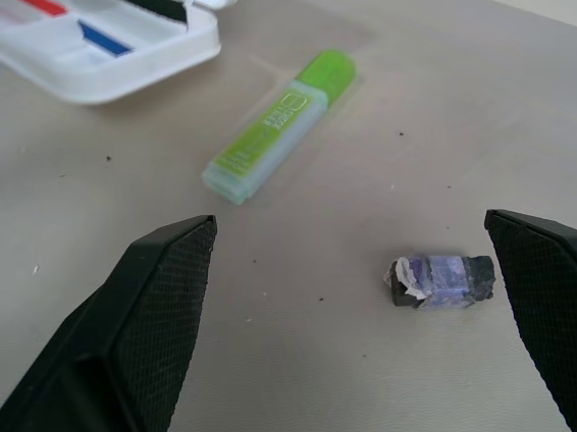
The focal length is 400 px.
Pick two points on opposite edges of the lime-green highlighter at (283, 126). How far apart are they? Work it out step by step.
Actual span ~ 2.4 cm
Opposite edges: (267, 110), (299, 142)
Apparent span = sqrt((299 - 267)**2 + (142 - 110)**2) = 45 px
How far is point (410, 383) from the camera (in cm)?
14.5
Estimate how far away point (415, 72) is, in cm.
26.0
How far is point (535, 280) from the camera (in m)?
0.080
